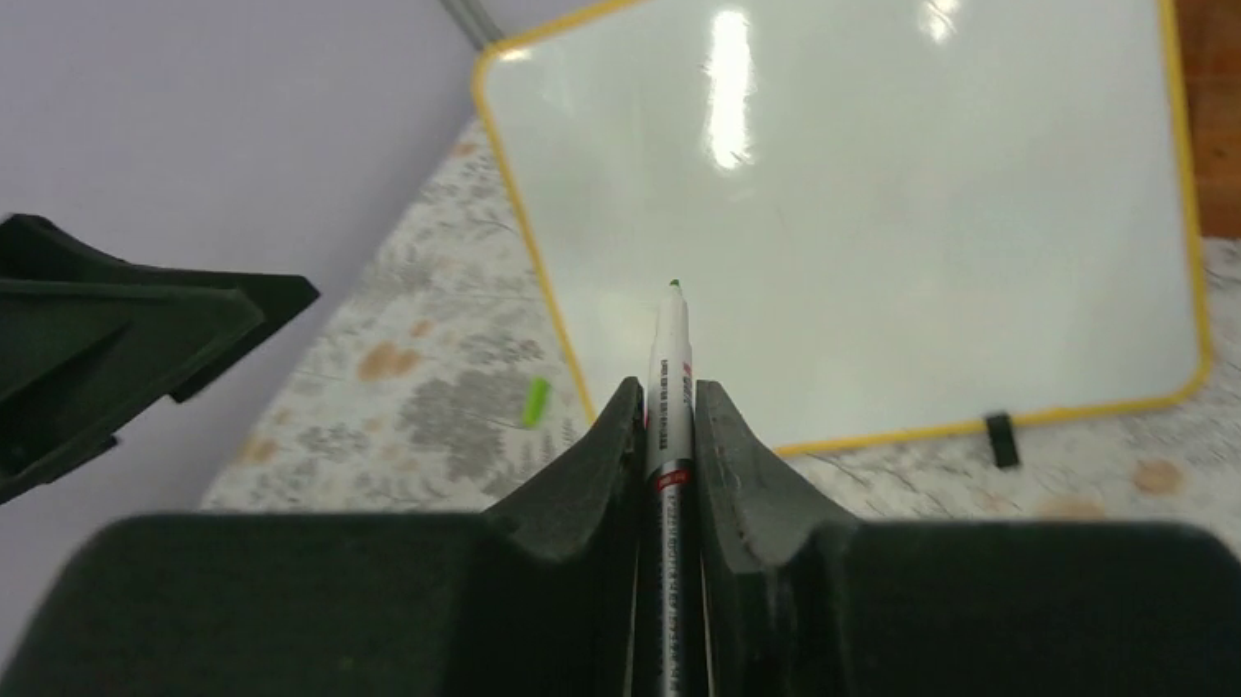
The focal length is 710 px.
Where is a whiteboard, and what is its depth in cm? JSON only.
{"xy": [847, 130], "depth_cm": 36.3}
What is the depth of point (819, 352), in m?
0.408
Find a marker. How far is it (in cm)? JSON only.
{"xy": [668, 664], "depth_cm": 8.7}
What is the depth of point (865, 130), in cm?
36.1
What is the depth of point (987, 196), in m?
0.354
